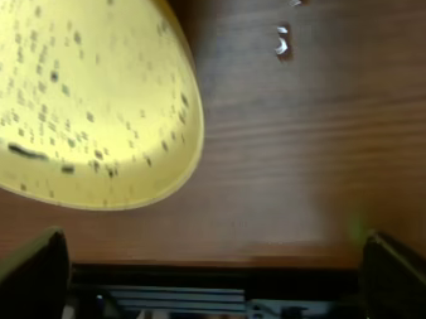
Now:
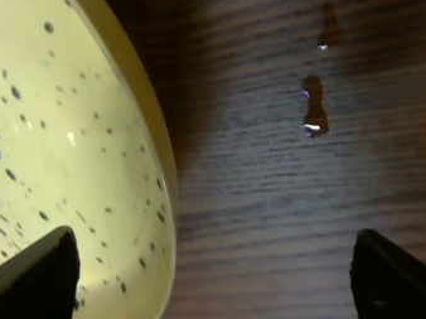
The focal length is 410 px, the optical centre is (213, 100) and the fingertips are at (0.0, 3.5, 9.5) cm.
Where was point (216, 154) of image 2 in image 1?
[212, 73]
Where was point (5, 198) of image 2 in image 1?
[58, 106]
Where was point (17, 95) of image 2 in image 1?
[77, 39]
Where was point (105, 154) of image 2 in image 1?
[144, 77]
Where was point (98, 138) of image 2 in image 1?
[140, 67]
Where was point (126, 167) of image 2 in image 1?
[160, 85]
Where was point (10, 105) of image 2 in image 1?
[71, 45]
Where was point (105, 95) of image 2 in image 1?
[149, 42]
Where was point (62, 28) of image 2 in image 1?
[121, 0]
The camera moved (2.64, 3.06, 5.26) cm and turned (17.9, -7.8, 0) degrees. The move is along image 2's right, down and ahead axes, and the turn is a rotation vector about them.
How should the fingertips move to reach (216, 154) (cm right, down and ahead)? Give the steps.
Same point in image 1: (212, 73)
Lens distortion: small
With the camera's turn undone = (212, 73) rotated by (-17.9, 7.8, 0) degrees = (269, 204)
Disparity in x = 269 - 216 = 53 px
Pixels from centre = 269 - 213 = 56 px
Depth = (focal length * move right - pixels from centre * move ahead) / disparity = (410 * 2.64 - 56 * 5.26) / 53 = (1082.4 - 294.56) / 53 = 787.84 / 53 = 14.9 cm
Right of the camera = (x - centre x) * depth / focal length = (216 - 213) * 14.9 / 410 = 0.1 cm
Down from the camera = (y - centre y) * depth / focal length = (154 - 100) * 14.9 / 410 = 2.0 cm
From the fingertips = (right, down, depth) - fingertips = (0.1, 2.0, 14.9) - (0.0, 3.5, 9.5) = (0.1, -1.5, 5.4) cm
Would the fingertips close on that exact spot? no
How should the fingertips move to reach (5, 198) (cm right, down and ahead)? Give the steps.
Same point in image 1: (58, 106)
Lens distortion: small
With the camera's turn undone = (58, 106) rotated by (-17.9, 7.8, 0) degrees = (113, 236)
Disparity in x = 113 - 5 = 108 px
Pixels from centre = 113 - 213 = -100 px
Depth = (focal length * move right - pixels from centre * move ahead) / disparity = (410 * 2.64 - (-100) * 5.26) / 108 = (1082.4 - (-526)) / 108 = 1608.4 / 108 = 14.9 cm
Right of the camera = (x - centre x) * depth / focal length = (5 - 213) * 14.9 / 410 = -7.6 cm
Down from the camera = (y - centre y) * depth / focal length = (198 - 100) * 14.9 / 410 = 3.6 cm
From the fingertips = (right, down, depth) - fingertips = (-7.6, 3.6, 14.9) - (0.0, 3.5, 9.5) = (-7.6, 0.1, 5.4) cm
Would the fingertips close on that exact spot? no
